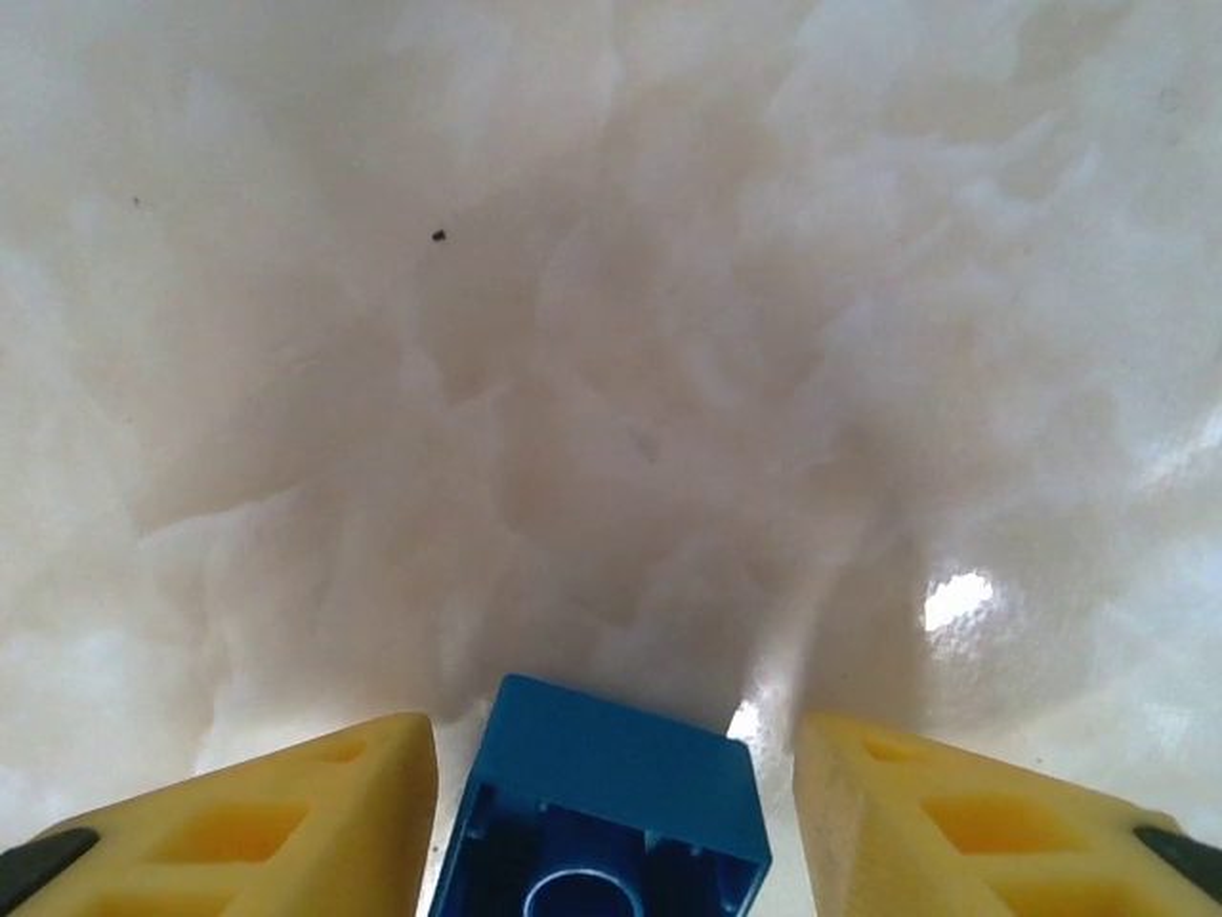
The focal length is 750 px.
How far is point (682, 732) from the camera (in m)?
0.09
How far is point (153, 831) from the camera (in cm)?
6.3
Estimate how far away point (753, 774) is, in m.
0.09
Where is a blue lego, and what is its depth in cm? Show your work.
Location: (604, 810)
Endpoints: (464, 792), (762, 879)
Span in the image = √((762 - 464)² + (879 - 792)²) = 310 px
Actual span ≈ 3.2 cm
Distance from the camera = focal length · actual span / span in the image = 750 · 3.2 / 310 = 7.7 cm
